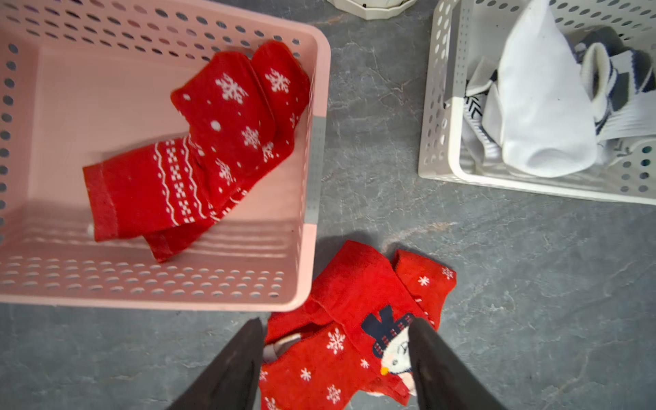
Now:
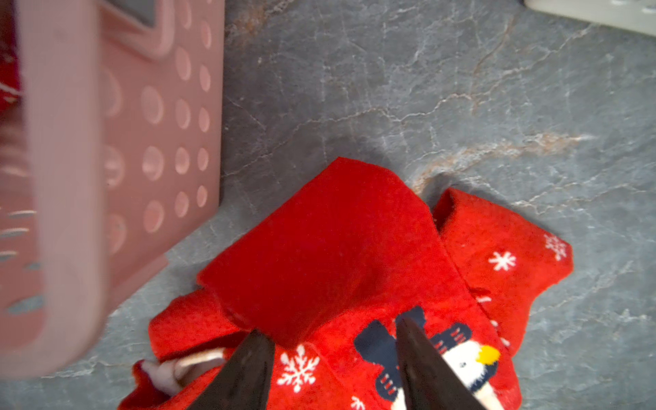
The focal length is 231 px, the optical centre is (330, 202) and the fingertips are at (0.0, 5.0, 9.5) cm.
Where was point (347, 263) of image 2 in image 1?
[355, 286]
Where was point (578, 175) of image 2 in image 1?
[454, 239]
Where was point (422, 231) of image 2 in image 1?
[386, 270]
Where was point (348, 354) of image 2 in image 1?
[359, 332]
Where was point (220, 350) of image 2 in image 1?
[298, 333]
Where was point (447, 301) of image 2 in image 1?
[401, 302]
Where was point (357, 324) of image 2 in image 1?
[362, 315]
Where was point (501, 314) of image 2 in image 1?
[427, 307]
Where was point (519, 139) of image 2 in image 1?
[426, 225]
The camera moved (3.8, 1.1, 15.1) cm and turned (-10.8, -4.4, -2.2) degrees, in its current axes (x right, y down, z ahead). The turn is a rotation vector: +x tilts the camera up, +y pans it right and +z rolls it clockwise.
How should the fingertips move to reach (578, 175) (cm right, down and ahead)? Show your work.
Match in image 1: (454, 239)
Lens distortion: small
Without the rotation = (454, 239) rotated by (10.8, 4.4, 2.2) degrees = (475, 201)
Parallax in x = 475 − 578 = -103 px
Pixels from centre = 475 − 330 = 145 px
Depth = (focal length × move right − pixels from centre × move ahead) / parallax = (231 × 3.8 − 145 × 15.1) / (-103) = (877.8 − 2189.5) / (-103) = -1311.7 / (-103) = 12.7 cm
Right of the camera = (x − centre x) × depth / focal length = (578 − 330) × 12.7 / 231 = 13.6 cm
Down from the camera = (y − centre y) × depth / focal length = (175 − 202) × 12.7 / 231 = -1.5 cm
From the fingertips = (right, down, depth) − fingertips = (13.6, -1.5, 12.7) − (0.0, 5.0, 9.5) = (13.6, -6.5, 3.2) cm
Between the fingers? no
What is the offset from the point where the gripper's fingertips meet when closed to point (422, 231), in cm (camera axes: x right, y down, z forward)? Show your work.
Match in image 1: (386, 270)
Lens distortion: small, but non-square pixels can throw off triangulation
Depth ≈ 10.1 cm
Right of the camera = (x − centre x) × depth / focal length = (422 − 330) × 10.1 / 231 = 4.0 cm
Down from the camera = (y − centre y) × depth / focal length = (231 − 202) × 10.1 / 231 = 1.3 cm
From the fingertips = (right, down, depth) − fingertips = (4.0, 1.3, 10.1) − (0.0, 5.0, 9.5) = (4.0, -3.7, 0.6) cm
Between the fingers? no
